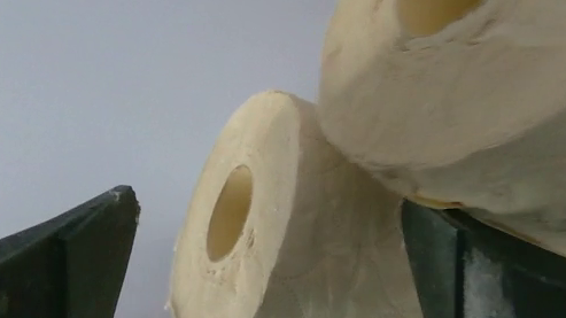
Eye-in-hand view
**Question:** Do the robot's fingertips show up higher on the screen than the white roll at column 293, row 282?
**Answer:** yes

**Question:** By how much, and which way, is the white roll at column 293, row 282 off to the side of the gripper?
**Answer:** 0.5 centimetres to the right

